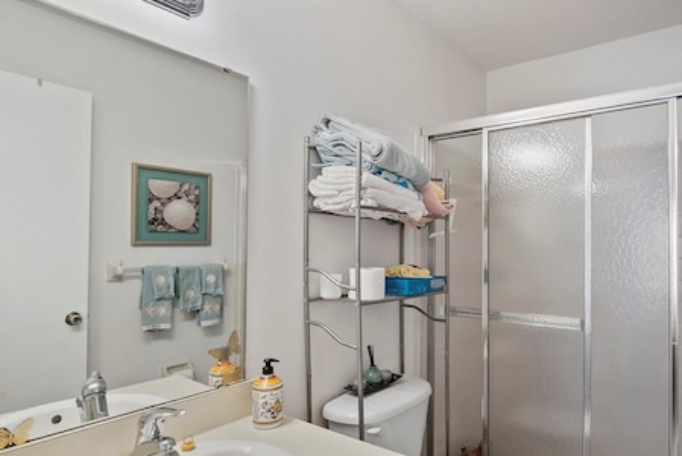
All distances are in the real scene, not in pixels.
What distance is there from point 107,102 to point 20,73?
0.51ft

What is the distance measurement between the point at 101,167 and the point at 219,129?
1.06 feet

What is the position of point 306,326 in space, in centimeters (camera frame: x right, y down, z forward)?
(-11, 33, 147)

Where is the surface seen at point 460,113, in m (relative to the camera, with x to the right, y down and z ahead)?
(0.68, -0.64, 2.40)

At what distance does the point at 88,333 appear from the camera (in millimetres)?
1026

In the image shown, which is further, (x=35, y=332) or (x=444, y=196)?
(x=444, y=196)

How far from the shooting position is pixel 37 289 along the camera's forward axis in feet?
3.16

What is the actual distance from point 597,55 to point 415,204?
1547mm

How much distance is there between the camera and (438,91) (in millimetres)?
2219

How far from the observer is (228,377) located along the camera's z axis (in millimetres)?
1239

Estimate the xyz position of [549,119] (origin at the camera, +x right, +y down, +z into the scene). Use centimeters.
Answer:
(86, -45, 173)

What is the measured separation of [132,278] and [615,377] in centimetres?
165

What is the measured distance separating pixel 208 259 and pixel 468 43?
5.99ft

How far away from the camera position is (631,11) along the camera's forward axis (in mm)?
1897

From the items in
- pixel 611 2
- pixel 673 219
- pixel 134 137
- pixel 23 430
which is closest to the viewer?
pixel 23 430

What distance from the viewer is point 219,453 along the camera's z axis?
103cm

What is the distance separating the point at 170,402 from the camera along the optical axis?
3.72 feet

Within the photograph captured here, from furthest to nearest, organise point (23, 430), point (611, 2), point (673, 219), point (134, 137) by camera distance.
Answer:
point (611, 2) > point (673, 219) > point (134, 137) > point (23, 430)

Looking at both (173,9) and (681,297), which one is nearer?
(173,9)

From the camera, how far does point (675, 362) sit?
1.38m

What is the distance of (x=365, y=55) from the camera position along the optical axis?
1.80 meters

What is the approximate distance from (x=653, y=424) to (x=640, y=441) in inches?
3.5

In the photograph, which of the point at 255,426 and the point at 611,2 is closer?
the point at 255,426
